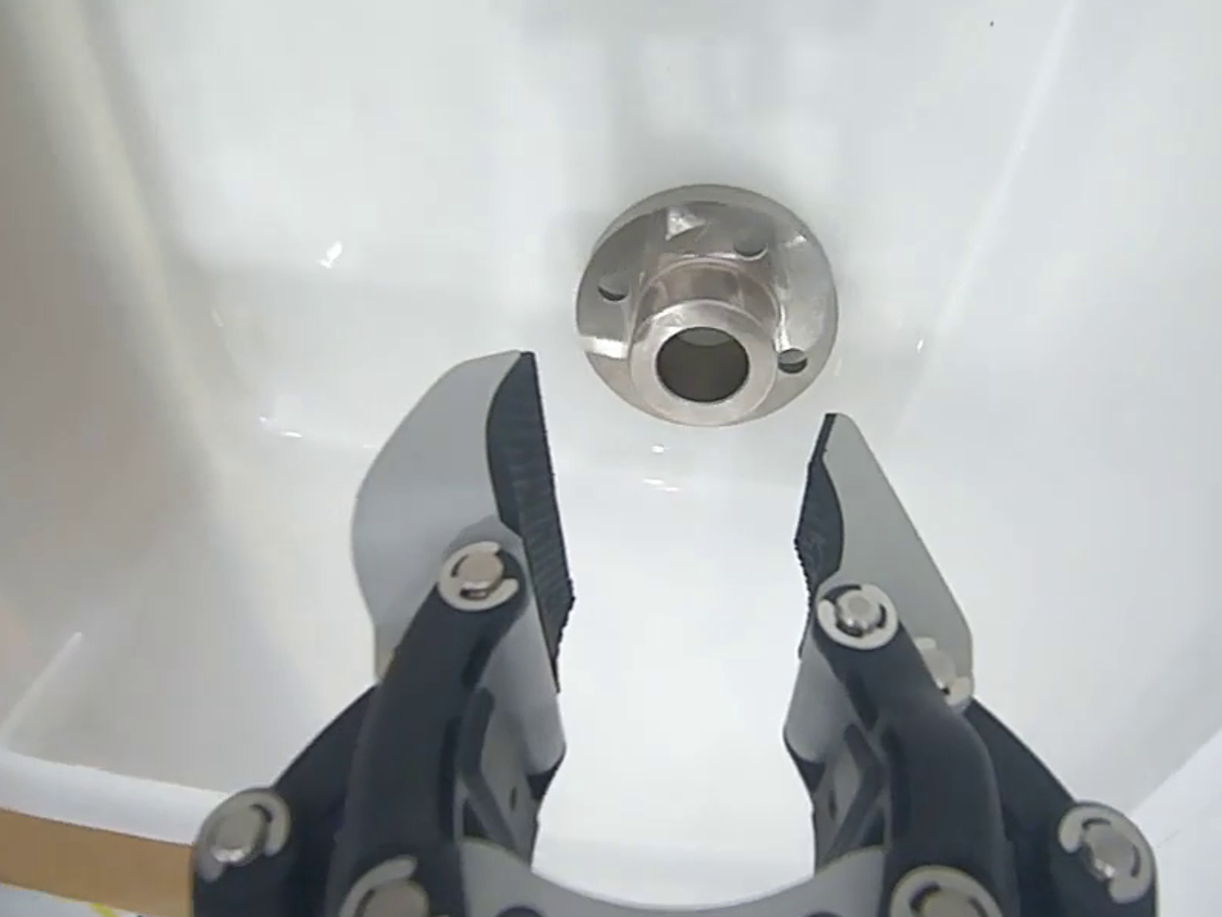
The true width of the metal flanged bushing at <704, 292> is 5.5 cm.
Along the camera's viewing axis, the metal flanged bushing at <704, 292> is 14.0 cm out.
